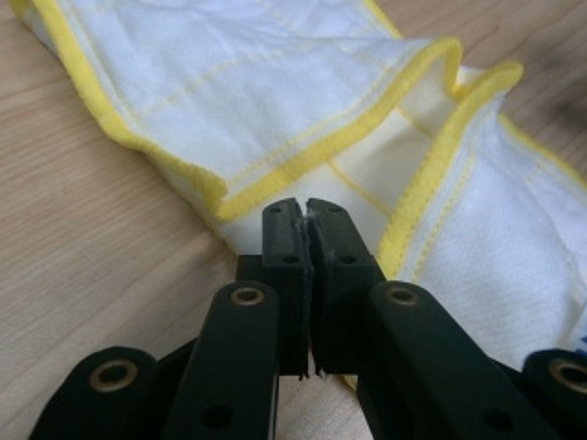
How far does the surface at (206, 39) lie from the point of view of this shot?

0.149 metres

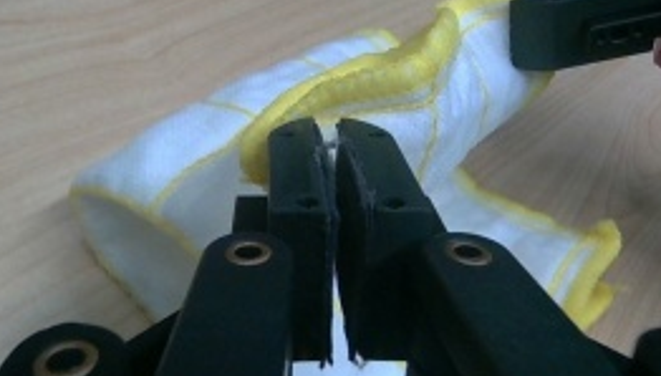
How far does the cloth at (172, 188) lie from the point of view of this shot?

0.133 metres

